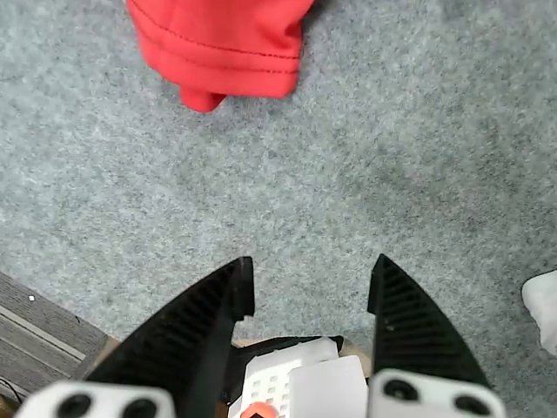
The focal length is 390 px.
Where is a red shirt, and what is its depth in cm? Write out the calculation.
Location: (221, 39)
Edges: (143, 56), (300, 56)
Size in the image = 300 - 143 = 157 px
Real size ~ 6.5 cm
Depth = focal length * real size / size in the image = 390 * 6.5 / 157 = 16.1 cm
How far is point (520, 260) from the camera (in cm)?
21.9
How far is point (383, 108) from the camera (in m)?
0.191
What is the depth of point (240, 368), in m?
0.251
